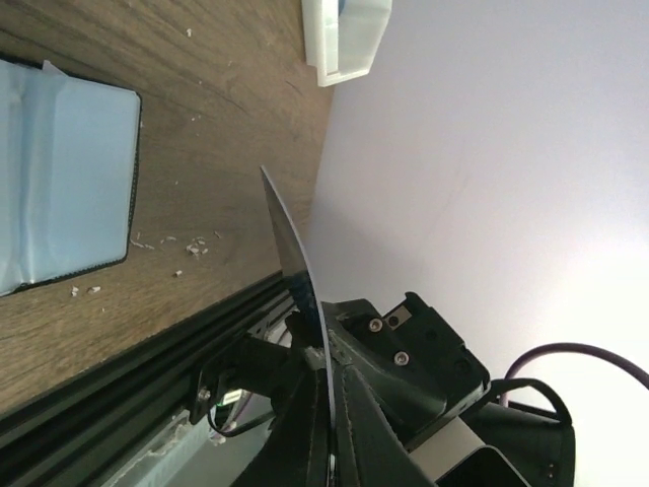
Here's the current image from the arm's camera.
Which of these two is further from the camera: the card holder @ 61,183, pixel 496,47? pixel 496,47
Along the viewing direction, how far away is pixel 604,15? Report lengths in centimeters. approximately 63.4 centimeters
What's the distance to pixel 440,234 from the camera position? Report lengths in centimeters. approximately 72.0 centimeters
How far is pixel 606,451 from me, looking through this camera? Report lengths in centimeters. approximately 69.4 centimeters
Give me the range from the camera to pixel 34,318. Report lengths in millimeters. approximately 202 millimeters
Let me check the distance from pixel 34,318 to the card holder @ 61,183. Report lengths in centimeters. approximately 7.3 centimeters
